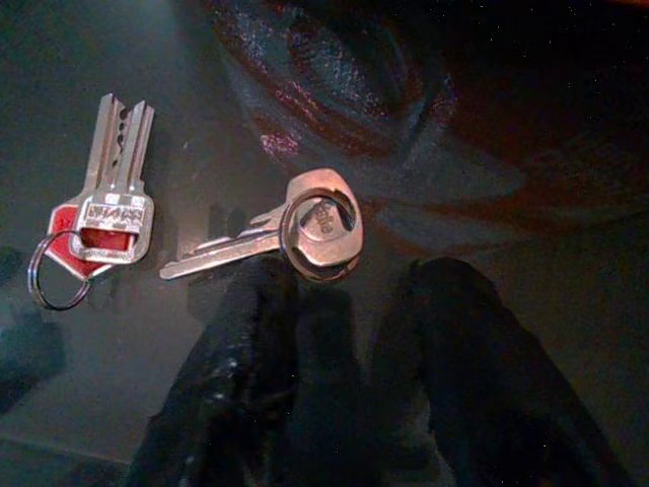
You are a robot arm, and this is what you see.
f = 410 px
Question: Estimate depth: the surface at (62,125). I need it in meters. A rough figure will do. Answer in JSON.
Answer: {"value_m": 0.13}

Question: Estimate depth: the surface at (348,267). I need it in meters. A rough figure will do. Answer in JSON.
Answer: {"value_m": 0.10}

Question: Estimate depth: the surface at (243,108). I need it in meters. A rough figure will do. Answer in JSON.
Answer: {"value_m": 0.14}

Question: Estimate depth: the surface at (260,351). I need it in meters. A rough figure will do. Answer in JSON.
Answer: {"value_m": 0.07}

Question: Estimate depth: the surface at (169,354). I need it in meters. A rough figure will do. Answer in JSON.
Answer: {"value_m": 0.12}

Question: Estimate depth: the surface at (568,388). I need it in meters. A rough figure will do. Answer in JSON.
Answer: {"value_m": 0.06}

